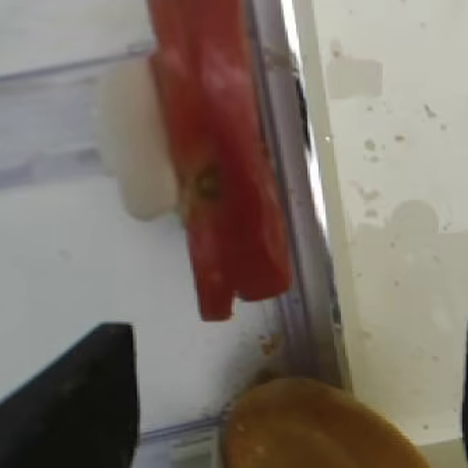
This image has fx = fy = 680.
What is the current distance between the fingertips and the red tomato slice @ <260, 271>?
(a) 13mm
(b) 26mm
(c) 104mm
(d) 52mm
d

